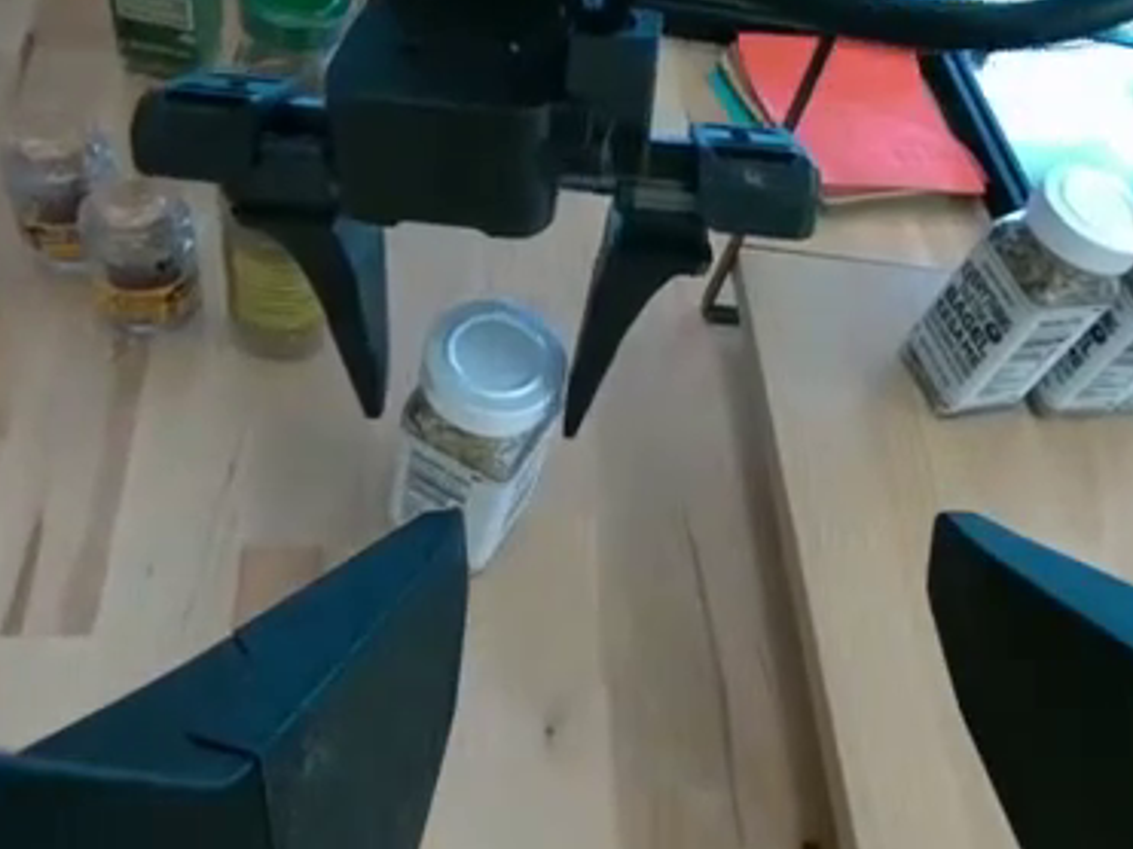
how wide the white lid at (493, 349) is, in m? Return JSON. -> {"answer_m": 0.043}
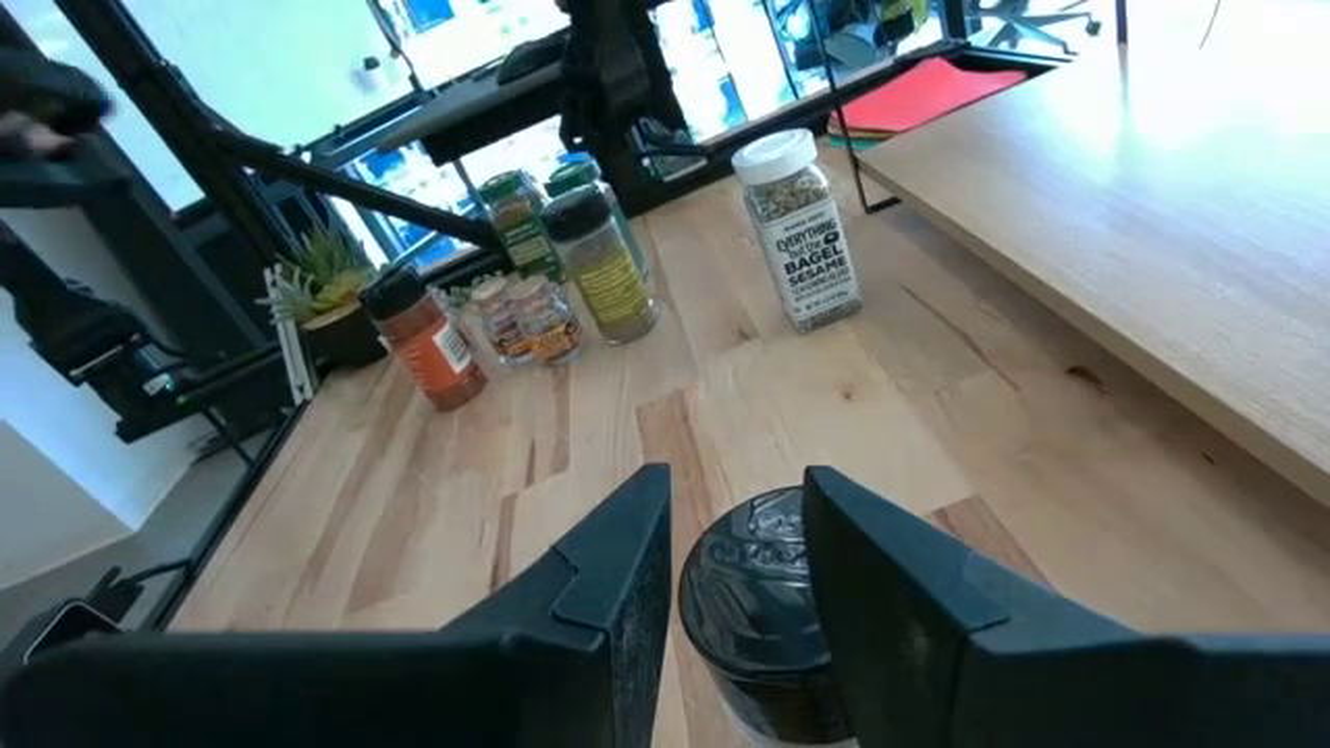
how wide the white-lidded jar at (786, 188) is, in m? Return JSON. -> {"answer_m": 0.044}
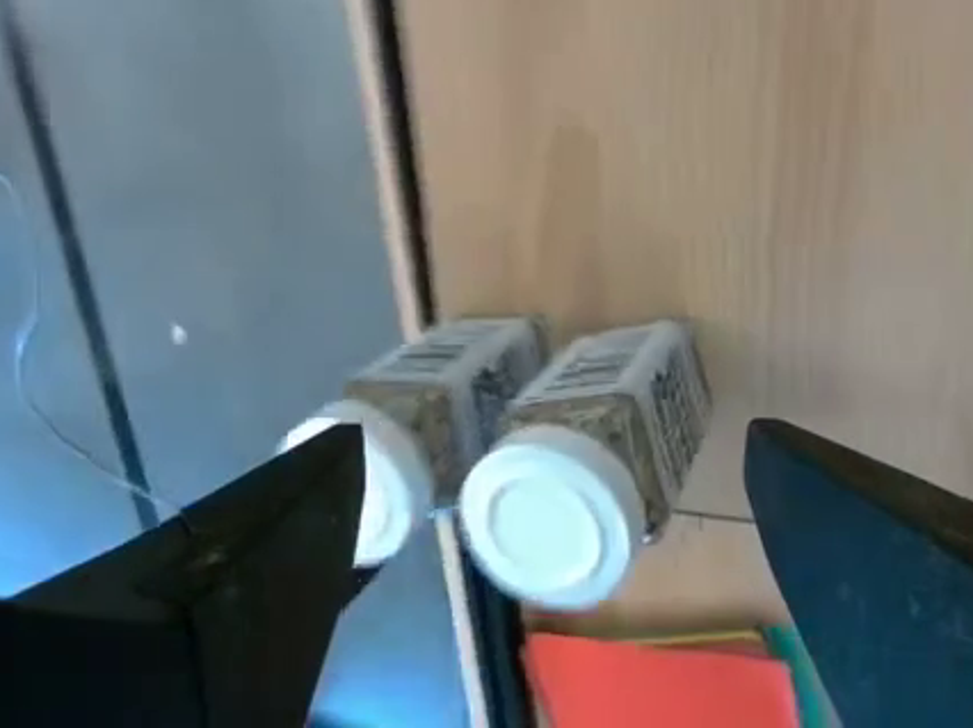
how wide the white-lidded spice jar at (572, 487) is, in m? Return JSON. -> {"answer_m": 0.050}
